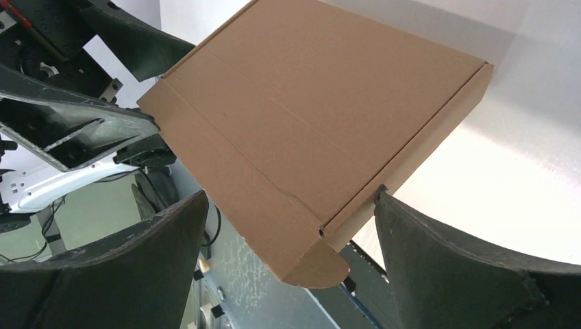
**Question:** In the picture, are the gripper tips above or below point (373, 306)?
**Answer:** Above

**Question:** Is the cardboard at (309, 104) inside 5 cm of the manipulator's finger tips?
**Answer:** Nope

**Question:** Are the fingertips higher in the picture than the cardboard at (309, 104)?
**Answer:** Nope

